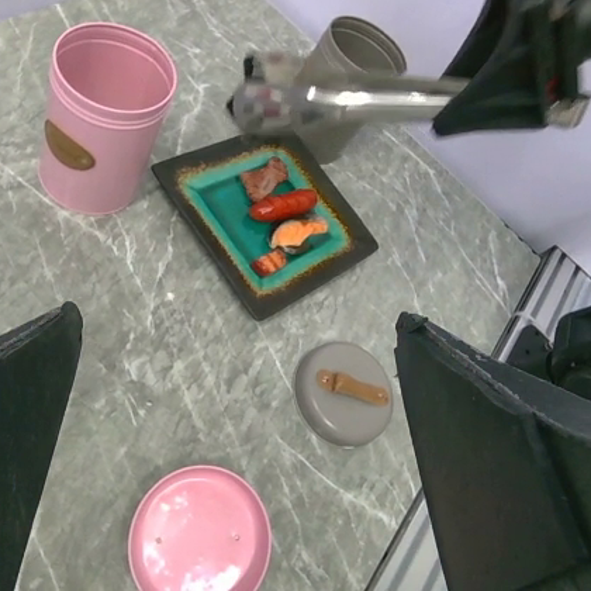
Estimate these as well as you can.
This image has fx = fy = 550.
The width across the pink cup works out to 9.4 cm.
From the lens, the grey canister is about 69.3 cm away.
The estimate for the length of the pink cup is 18.4 cm.
